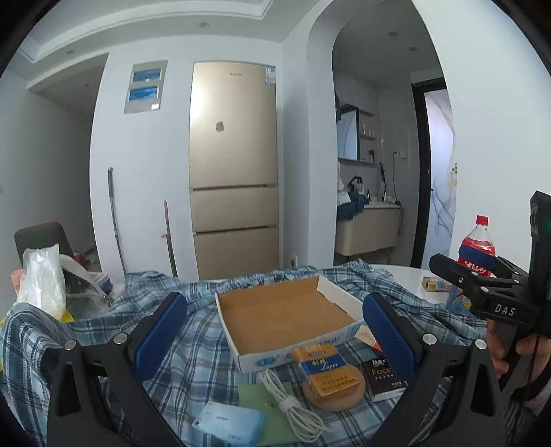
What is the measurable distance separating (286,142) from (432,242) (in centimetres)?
168.9

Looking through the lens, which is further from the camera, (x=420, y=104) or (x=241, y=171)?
(x=420, y=104)

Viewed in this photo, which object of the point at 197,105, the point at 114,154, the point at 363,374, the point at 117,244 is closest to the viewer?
the point at 363,374

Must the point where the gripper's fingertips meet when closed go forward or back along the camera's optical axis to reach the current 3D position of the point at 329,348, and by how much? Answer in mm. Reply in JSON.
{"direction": "forward", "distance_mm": 121}

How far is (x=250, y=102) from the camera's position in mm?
1085

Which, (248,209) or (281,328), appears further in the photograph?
(248,209)

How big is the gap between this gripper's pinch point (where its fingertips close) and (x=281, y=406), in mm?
162

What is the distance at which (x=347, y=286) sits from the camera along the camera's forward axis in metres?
0.48

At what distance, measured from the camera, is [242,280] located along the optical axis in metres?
0.51

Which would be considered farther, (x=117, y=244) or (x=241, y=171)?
(x=117, y=244)

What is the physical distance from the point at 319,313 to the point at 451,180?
6.292 feet

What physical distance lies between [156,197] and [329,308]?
1.53 meters

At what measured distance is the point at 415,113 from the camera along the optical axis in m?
1.57

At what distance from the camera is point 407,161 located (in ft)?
5.93

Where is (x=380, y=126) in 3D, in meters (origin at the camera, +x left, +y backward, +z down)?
(-1.233, -2.035, -1.242)

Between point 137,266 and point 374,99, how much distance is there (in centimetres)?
300.8

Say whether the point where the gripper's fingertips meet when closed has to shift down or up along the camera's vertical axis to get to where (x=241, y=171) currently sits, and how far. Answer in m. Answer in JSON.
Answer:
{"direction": "up", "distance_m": 0.383}

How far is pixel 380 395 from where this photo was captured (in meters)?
0.17

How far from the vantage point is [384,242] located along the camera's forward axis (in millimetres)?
1792

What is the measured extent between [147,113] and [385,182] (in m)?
2.46

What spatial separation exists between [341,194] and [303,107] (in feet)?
2.38

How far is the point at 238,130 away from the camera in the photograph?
1105mm

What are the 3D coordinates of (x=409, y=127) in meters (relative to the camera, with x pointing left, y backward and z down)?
(-1.396, -1.681, -1.086)

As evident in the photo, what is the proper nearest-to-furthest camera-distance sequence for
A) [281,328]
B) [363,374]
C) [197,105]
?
[363,374] < [281,328] < [197,105]

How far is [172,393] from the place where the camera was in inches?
7.10

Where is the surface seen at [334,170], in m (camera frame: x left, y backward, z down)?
(-0.432, -1.463, -0.453)

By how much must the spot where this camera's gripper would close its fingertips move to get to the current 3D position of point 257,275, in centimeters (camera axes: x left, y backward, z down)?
(4.7, -40.4, 7.7)
